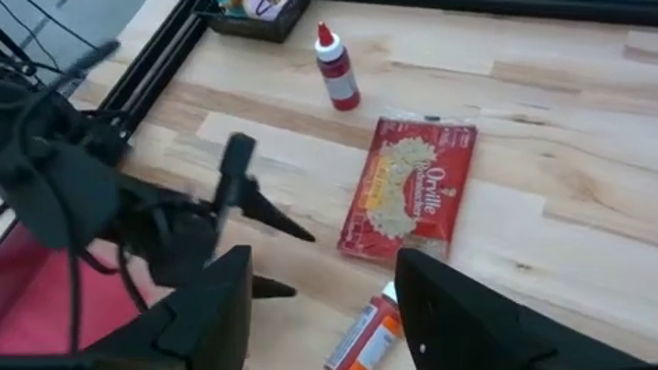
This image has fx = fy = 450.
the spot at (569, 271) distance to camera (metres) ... 0.405
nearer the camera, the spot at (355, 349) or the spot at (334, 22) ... spot at (355, 349)
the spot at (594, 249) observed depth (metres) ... 0.409
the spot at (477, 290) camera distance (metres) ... 0.083
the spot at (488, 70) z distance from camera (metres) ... 0.531
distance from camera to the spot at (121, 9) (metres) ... 2.488
